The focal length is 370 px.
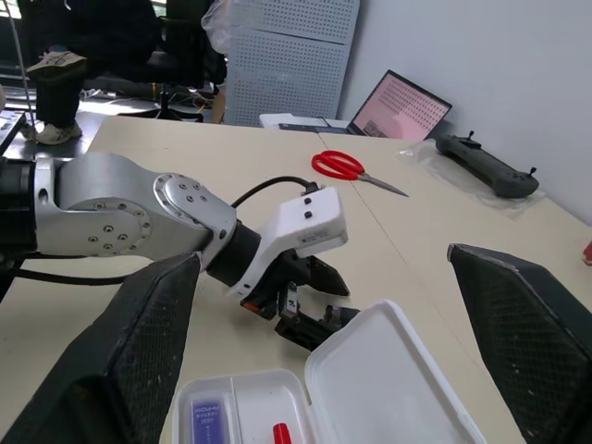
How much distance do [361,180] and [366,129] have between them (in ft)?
2.103

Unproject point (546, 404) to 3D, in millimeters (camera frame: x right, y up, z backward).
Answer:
(46, -32, -65)

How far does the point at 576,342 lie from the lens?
58 mm

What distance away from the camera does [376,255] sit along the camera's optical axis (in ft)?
1.430

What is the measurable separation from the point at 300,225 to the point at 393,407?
0.134 m

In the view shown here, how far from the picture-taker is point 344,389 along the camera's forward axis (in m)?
0.238

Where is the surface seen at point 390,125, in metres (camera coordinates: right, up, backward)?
(0.301, 0.297, -1.092)

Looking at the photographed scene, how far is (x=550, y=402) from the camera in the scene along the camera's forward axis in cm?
6.3

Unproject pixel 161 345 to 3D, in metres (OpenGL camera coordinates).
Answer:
(-0.026, -0.025, -0.073)

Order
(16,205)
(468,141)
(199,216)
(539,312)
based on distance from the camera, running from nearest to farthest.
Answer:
(539,312)
(16,205)
(199,216)
(468,141)

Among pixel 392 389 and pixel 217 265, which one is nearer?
pixel 392 389

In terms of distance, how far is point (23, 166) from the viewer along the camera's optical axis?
0.713 ft

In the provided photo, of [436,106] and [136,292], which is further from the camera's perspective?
[436,106]

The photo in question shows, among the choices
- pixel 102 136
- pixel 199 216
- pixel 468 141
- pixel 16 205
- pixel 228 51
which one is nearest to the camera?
pixel 16 205

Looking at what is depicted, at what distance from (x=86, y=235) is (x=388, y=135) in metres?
0.989

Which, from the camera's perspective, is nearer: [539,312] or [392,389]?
[539,312]

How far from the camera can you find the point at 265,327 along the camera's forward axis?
0.308 m

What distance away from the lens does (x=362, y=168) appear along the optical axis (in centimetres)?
63.0

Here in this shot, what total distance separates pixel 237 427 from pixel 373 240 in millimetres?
286

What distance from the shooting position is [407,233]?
1.611 ft

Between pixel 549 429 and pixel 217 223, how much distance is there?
0.239m

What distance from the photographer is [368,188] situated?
0.588 meters

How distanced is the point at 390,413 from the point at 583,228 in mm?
606
